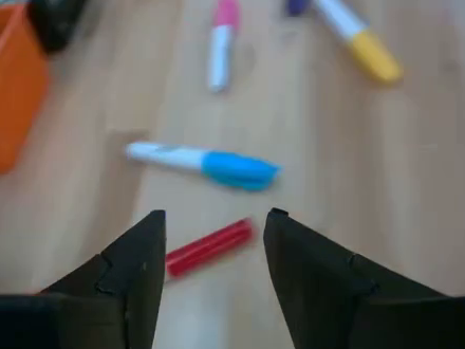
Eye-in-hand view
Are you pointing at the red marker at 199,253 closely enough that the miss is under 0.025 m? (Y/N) N
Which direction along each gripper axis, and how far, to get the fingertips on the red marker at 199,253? left by 0.004 m, down by 0.039 m, forward by 0.044 m
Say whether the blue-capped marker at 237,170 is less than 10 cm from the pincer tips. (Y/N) Y
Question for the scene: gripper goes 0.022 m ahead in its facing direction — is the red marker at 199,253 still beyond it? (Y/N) Y
